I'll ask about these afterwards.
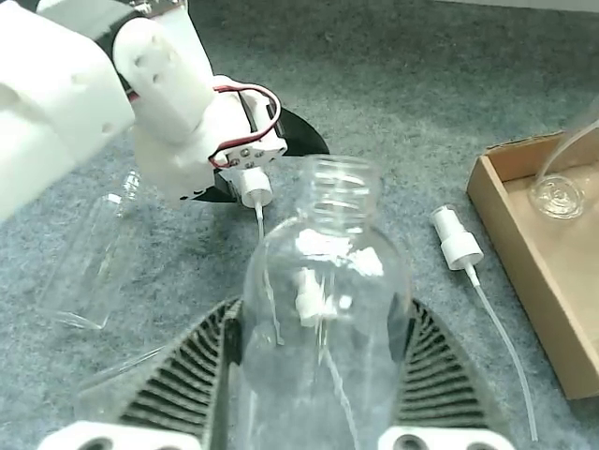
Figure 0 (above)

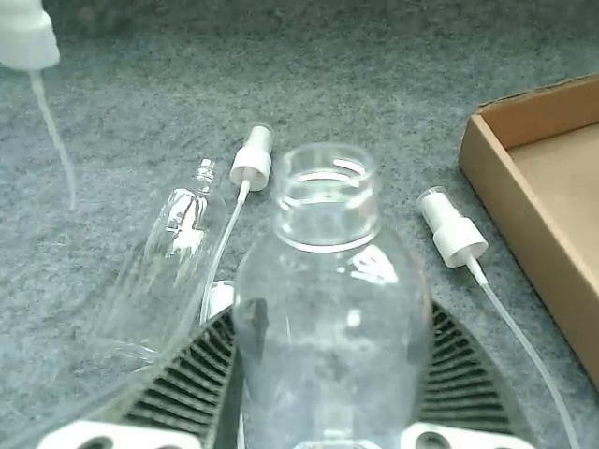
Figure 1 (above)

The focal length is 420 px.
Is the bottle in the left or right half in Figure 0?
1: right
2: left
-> 2: left
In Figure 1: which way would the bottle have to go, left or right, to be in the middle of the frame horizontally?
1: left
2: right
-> 2: right
